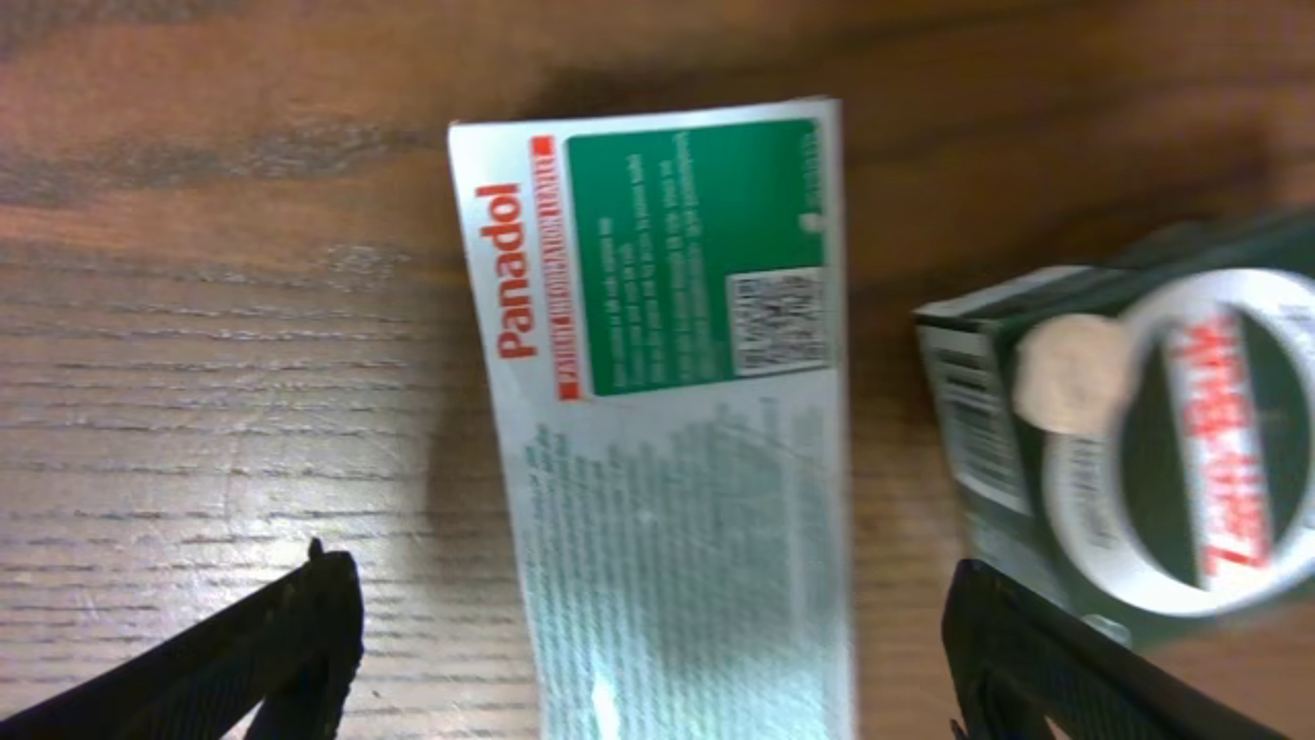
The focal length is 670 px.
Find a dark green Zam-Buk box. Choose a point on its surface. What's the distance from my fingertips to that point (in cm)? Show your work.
Where the fingertips would meet: at (649, 611), depth ≈ 9.5 cm
Dark green Zam-Buk box: at (1139, 484), depth ≈ 10.1 cm
Forward = object depth − fingertip depth = 10.1 − 9.5 = 0.6 cm
Right of the fingertips ≈ 7.5 cm
Down from the fingertips ≈ -1.7 cm
Total distance = √(forward² + right² + down²) = √(0.6² + 7.5² + (-1.7)²) = 7.7 cm
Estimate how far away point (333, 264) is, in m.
0.108
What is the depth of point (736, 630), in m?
0.093
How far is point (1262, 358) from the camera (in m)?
0.100
